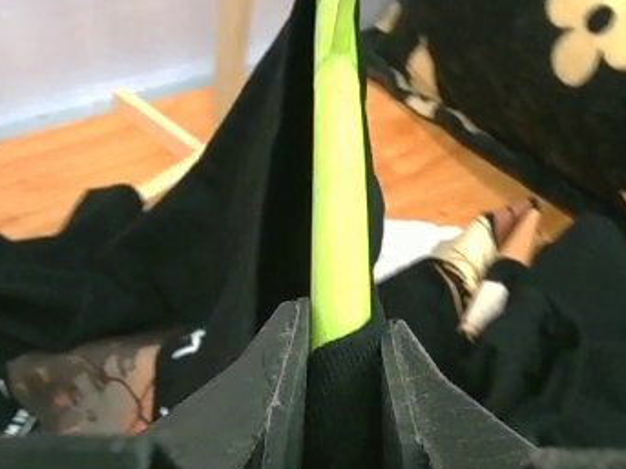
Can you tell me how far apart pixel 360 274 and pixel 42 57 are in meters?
0.60

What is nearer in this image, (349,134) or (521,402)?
(349,134)

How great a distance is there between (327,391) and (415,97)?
0.70 meters

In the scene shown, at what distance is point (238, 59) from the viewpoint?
1.856 ft

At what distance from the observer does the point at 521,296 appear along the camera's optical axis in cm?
36.0

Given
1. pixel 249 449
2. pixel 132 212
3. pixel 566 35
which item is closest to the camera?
pixel 249 449

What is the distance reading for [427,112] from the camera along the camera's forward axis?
787 millimetres

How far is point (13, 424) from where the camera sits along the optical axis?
1.314 ft

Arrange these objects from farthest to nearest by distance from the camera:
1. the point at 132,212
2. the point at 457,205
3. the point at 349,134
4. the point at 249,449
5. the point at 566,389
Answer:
the point at 457,205 > the point at 132,212 > the point at 566,389 > the point at 349,134 > the point at 249,449

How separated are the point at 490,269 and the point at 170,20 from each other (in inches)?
18.13

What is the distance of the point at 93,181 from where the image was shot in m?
0.64

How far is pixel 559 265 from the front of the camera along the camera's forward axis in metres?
0.41

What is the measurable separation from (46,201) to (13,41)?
0.484 ft

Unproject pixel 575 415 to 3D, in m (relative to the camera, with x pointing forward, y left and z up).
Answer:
(0.355, -0.134, -0.092)

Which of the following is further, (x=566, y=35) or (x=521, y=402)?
(x=566, y=35)

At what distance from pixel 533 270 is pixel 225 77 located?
0.30 m

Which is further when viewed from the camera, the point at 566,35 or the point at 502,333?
the point at 566,35

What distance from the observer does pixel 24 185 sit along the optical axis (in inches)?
24.47

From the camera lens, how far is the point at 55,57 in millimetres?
671

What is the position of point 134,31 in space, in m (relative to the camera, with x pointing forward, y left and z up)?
(0.702, 0.173, 0.197)

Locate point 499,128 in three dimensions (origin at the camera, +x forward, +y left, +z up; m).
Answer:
(0.736, -0.194, 0.110)

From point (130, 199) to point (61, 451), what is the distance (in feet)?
1.78

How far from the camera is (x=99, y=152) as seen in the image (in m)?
0.67
